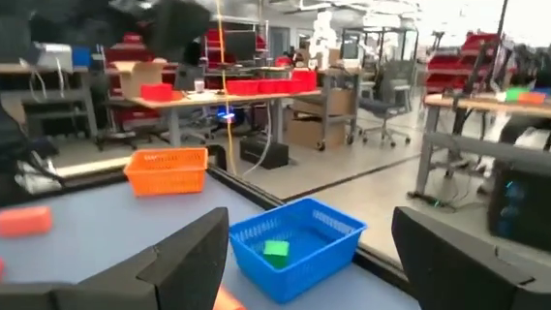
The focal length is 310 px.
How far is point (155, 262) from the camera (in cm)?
6.5
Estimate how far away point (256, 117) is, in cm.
416.8
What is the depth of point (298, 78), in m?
3.145
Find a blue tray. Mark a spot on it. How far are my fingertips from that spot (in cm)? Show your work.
Where the fingertips would meet: pixel (310, 218), depth ≈ 10.9 cm
Blue tray: pixel (298, 243), depth ≈ 44.8 cm
Forward = object depth - fingertip depth = 44.8 - 10.9 = 33.9 cm
Right of the fingertips ≈ 1.6 cm
Down from the fingertips ≈ 9.4 cm
Straight-line distance = √(forward² + right² + down²) = √(33.9² + 1.6² + 9.4²) = 35.2 cm
